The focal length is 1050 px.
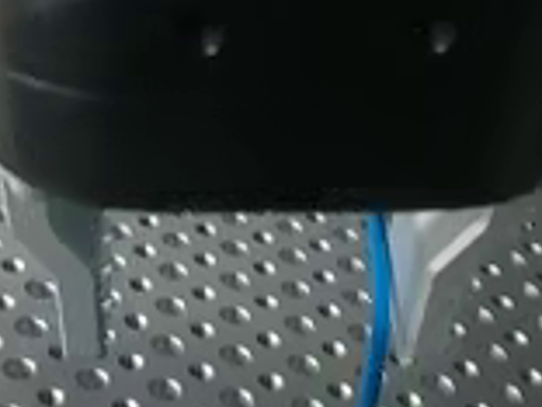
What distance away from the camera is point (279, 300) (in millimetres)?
336

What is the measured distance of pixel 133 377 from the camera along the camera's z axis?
0.288m

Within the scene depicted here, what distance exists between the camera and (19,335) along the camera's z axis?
0.294 metres

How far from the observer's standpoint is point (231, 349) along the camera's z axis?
30.9 centimetres

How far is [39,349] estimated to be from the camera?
28.9cm

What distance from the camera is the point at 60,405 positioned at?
27.2 centimetres

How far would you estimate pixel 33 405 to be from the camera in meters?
0.270

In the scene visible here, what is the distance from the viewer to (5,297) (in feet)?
1.015
